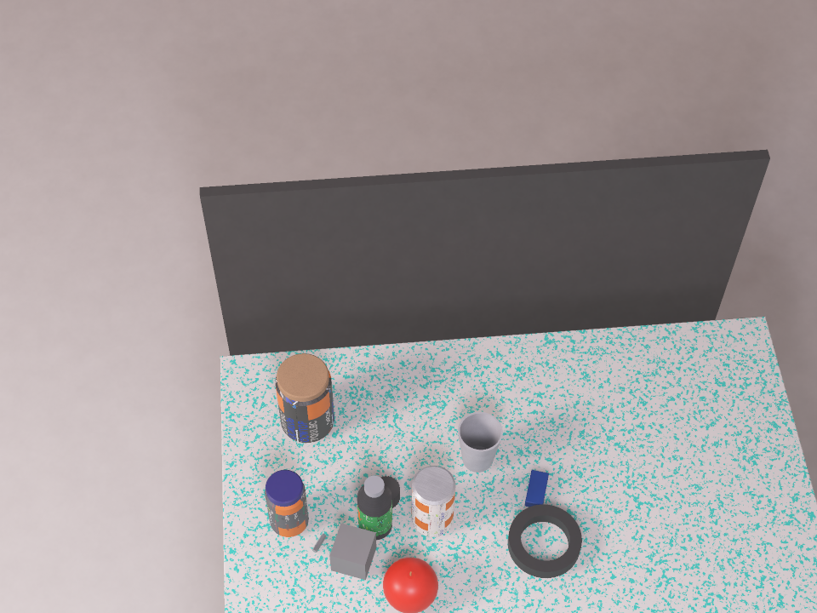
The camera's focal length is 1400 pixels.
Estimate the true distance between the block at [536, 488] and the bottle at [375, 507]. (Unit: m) Roughly 0.28 meters.
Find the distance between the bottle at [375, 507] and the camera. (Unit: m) Roughly 2.10 meters.
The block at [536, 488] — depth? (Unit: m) Roughly 2.22 meters.
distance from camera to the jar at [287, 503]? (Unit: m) Roughly 2.09 meters.
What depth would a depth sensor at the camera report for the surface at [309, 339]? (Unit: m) Roughly 2.71 meters.
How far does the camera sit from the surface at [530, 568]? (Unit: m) Roughly 2.13 meters.
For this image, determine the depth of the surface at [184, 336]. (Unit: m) Roughly 3.12 meters.
